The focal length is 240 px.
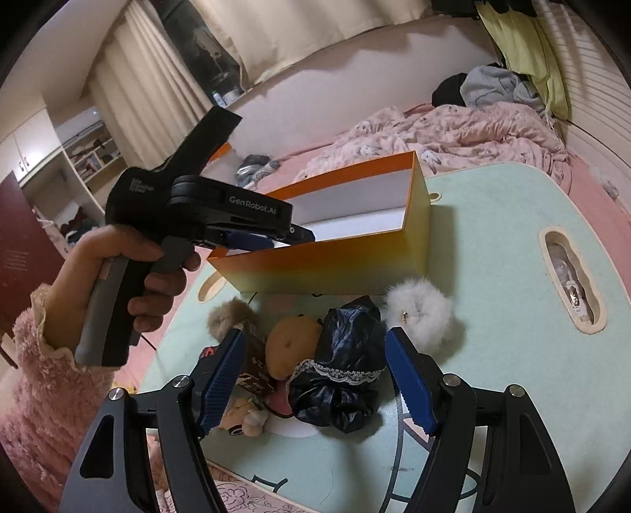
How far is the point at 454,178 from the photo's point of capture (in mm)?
281

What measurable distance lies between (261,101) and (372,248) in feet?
4.63

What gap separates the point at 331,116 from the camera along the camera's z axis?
1.14m

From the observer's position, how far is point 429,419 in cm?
6.0

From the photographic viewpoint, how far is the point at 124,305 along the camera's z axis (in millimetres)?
124

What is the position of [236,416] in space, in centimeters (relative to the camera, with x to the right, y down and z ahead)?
(-6.5, 12.1, 15.8)

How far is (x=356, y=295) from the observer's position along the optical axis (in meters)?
0.22

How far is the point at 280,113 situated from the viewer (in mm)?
1194

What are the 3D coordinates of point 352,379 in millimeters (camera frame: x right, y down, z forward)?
(21, 67, 131)

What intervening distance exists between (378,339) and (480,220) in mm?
176

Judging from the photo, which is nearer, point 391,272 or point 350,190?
point 391,272

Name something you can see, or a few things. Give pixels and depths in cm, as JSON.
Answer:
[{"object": "mint-green rounded desk", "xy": [493, 245], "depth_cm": 18.1}]

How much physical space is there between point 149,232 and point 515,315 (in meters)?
0.25

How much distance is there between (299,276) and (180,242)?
0.12m

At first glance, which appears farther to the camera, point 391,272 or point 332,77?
point 332,77

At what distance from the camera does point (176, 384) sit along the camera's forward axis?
0.07 m

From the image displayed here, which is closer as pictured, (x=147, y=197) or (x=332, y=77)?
(x=147, y=197)

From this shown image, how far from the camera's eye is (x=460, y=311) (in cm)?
15.8
